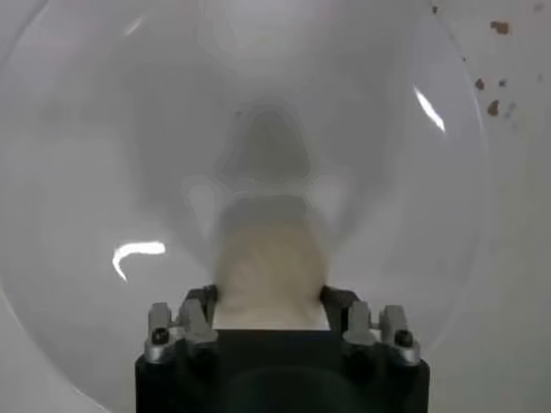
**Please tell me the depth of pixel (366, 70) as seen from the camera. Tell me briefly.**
It's 9.7 inches away.

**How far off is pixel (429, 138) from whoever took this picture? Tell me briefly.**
10.1 inches or so.

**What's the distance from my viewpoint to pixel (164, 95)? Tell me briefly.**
That's 8.9 inches.

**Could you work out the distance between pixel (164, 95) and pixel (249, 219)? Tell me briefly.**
Straight line: 3.8 inches.

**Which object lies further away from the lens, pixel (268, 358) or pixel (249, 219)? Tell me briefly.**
I'd go with pixel (249, 219).

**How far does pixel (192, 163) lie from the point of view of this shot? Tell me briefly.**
Its depth is about 9.3 inches.

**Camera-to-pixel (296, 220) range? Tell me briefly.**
Close to 10.0 inches.

